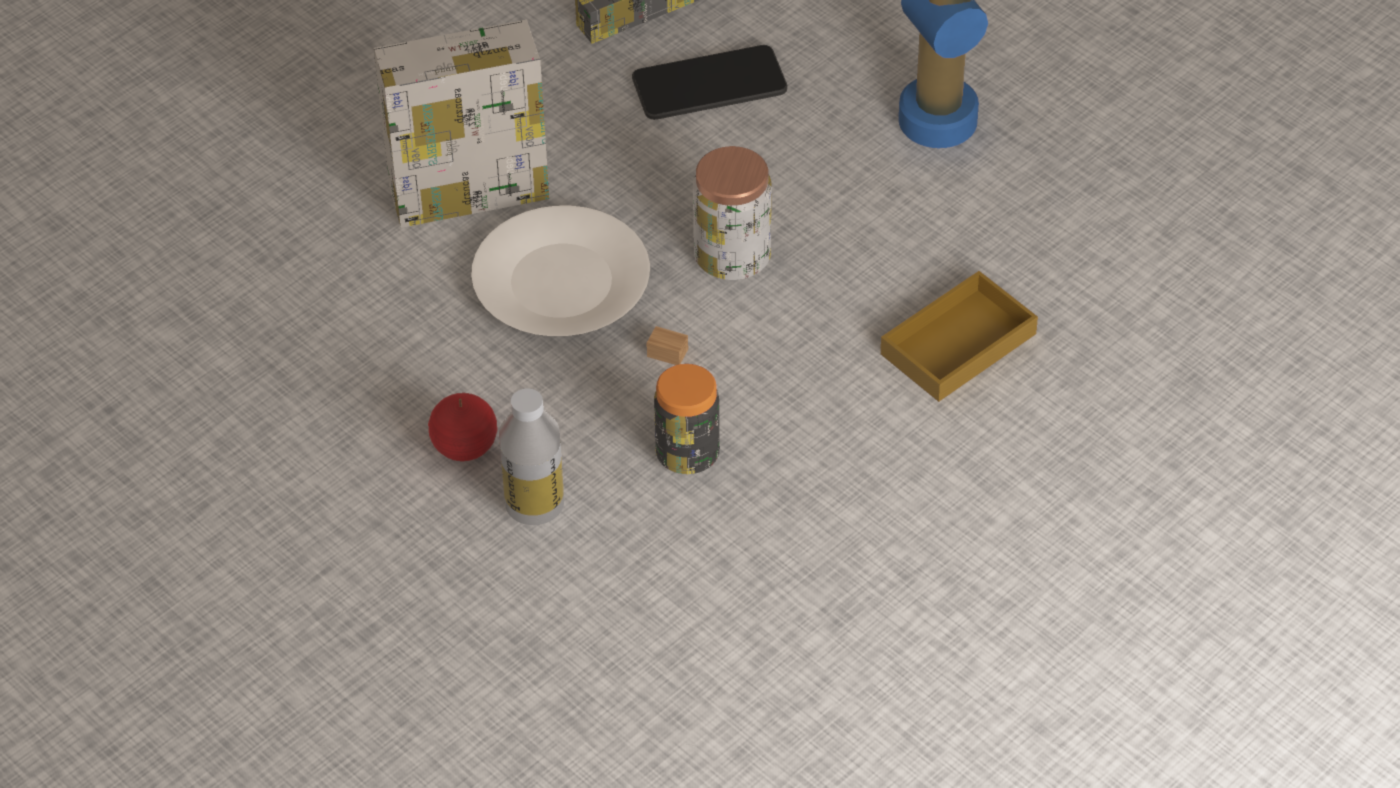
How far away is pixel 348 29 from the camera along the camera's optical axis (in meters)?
3.691

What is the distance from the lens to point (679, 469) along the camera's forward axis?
128.28 inches

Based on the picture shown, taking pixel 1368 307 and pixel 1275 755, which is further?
pixel 1368 307

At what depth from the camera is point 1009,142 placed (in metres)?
3.564

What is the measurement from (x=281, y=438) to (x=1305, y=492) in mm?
1004

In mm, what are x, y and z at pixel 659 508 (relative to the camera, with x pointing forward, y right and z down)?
(3242, -39, 111)

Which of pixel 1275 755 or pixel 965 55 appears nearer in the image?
pixel 1275 755

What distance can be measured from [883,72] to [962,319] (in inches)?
14.62

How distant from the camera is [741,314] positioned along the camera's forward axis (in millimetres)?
3407

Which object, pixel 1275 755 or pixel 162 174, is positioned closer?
pixel 1275 755

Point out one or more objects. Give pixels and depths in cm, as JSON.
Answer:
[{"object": "box", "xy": [463, 122], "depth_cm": 340.1}]

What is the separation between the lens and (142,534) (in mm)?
3228

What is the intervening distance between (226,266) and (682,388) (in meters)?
0.551

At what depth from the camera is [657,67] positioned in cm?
363.4

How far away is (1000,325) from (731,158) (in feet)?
1.052

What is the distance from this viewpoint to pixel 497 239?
345.6 centimetres

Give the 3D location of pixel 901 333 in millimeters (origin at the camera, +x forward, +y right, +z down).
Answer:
(3365, 203, -61)

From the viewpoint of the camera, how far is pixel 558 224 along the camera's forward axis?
3475mm
